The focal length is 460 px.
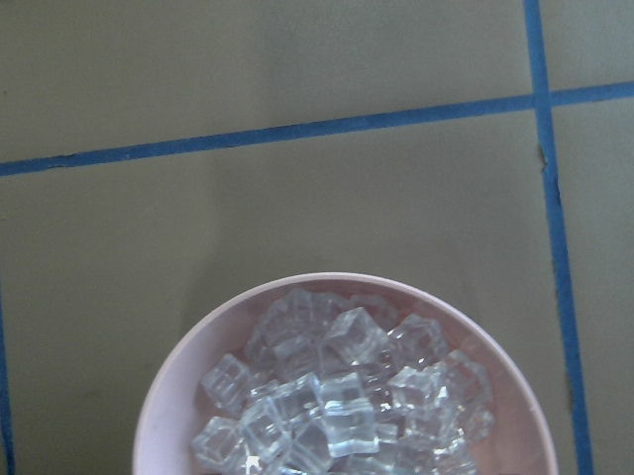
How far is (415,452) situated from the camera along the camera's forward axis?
24.9 cm

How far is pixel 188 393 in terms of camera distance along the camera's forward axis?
0.868ft

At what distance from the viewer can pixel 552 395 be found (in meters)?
0.301

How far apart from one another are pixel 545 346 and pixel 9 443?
39.2 cm

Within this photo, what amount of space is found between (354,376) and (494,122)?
0.624 ft

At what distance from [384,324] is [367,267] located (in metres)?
0.067

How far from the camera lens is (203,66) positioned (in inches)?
12.93

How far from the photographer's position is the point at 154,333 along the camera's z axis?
1.084ft

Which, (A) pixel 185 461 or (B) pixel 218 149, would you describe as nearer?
(A) pixel 185 461

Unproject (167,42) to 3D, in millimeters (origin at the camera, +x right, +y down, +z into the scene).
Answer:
(-109, -141, 331)

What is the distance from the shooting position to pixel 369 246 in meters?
0.315

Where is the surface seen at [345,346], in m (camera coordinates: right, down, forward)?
(0.015, 0.061, 0.250)

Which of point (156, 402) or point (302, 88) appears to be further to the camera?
point (302, 88)

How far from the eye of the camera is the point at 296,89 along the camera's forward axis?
12.64 inches

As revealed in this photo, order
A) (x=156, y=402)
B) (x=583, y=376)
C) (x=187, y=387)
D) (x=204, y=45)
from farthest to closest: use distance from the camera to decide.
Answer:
1. (x=204, y=45)
2. (x=583, y=376)
3. (x=187, y=387)
4. (x=156, y=402)

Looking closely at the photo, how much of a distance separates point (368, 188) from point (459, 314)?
5.04 inches

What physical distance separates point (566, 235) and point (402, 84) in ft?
0.485

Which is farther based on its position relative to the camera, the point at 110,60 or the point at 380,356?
the point at 110,60

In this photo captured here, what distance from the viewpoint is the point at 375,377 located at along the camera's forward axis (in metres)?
0.251

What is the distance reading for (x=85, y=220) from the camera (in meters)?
0.337

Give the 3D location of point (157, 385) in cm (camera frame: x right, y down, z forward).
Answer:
(-8.0, 7.4, 22.8)

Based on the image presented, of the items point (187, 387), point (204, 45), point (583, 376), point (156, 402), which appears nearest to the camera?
point (156, 402)

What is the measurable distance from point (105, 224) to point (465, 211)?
256 mm
